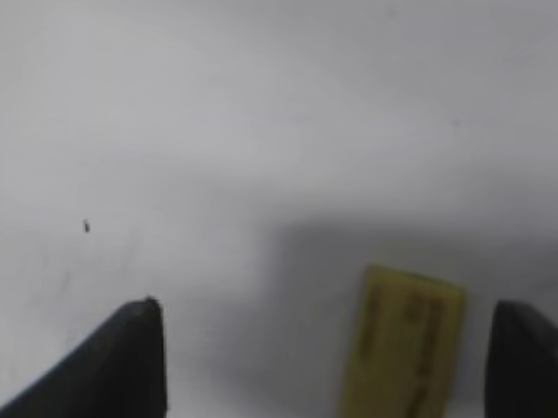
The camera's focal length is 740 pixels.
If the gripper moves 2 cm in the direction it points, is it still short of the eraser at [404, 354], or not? Yep
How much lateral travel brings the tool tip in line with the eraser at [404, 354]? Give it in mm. Right 18 mm
